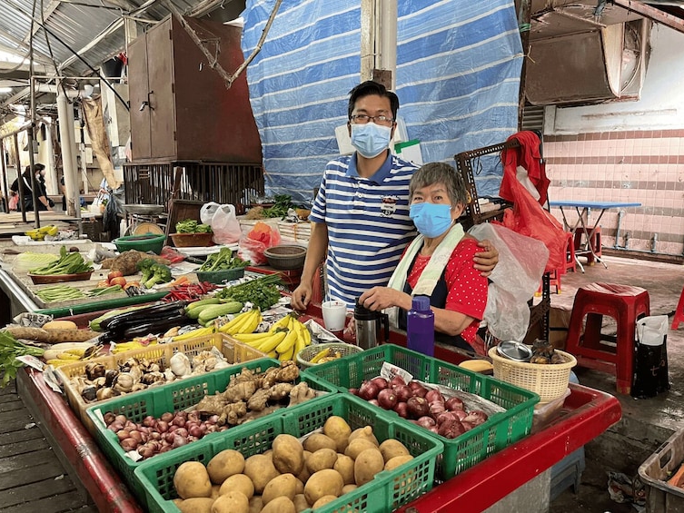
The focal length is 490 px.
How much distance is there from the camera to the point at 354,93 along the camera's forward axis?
2.88 metres

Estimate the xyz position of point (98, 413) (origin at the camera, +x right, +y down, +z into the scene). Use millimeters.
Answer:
(-755, 487, 1527)

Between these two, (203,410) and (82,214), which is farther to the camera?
(82,214)

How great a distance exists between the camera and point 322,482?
1.14 meters

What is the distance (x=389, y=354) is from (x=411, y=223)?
45.3 inches

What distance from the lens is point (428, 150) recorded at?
429cm

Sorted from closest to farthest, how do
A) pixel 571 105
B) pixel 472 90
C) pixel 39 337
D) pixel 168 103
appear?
pixel 39 337 < pixel 472 90 < pixel 168 103 < pixel 571 105

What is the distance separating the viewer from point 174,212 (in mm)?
6168

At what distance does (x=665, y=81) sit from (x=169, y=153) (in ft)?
28.7

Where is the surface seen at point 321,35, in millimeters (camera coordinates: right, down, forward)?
(-219, -2317, 5172)

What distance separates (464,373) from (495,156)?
2.59 meters

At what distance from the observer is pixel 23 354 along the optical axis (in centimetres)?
232

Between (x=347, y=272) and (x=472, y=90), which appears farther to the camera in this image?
(x=472, y=90)

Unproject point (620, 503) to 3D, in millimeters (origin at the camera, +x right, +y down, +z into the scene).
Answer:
(1815, 1608, 3207)

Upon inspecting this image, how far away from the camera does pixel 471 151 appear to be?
136 inches

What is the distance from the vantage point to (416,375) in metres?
1.82

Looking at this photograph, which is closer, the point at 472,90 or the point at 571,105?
the point at 472,90

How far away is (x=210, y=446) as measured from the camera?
125cm

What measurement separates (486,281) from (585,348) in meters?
2.91

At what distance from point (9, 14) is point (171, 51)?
22.2 ft

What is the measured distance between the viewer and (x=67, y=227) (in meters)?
8.12

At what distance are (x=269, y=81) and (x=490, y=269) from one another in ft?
15.7

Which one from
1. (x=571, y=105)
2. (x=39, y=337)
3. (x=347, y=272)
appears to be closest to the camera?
(x=39, y=337)
